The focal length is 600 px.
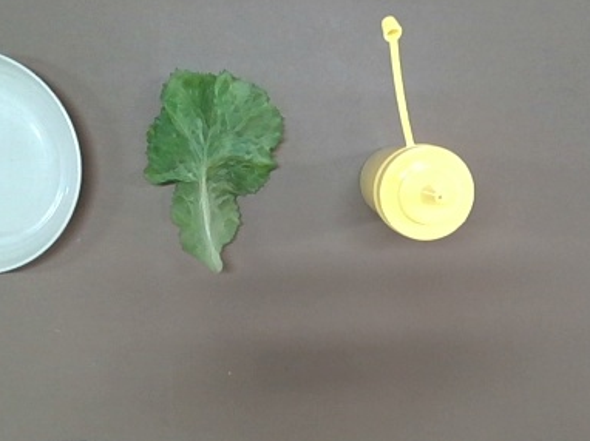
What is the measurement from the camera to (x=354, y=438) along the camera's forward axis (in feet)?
1.888

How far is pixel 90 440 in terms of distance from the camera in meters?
0.584

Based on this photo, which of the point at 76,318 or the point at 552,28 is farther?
the point at 76,318

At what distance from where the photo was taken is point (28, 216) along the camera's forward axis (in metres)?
0.554

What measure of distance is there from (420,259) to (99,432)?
0.356 m

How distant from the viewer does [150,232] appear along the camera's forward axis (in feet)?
1.834

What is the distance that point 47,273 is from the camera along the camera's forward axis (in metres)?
0.567

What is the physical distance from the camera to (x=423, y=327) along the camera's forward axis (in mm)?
560

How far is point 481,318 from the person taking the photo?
0.557m

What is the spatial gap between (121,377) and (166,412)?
0.182 ft

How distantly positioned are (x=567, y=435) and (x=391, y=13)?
436 mm

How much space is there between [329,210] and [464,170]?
190mm

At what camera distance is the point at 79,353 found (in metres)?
0.575

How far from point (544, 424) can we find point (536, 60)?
1.133 feet

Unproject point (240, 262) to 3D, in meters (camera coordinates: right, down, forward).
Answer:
(-0.051, 0.040, 0.560)

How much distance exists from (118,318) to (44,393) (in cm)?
10.9

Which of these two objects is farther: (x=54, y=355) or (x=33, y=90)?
(x=54, y=355)

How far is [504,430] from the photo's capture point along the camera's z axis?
569 millimetres

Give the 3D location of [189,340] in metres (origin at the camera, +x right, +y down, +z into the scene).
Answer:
(-0.101, 0.115, 0.570)

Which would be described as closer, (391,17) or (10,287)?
(391,17)

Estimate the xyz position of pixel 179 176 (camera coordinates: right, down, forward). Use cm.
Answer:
(-10.2, -3.9, 53.5)
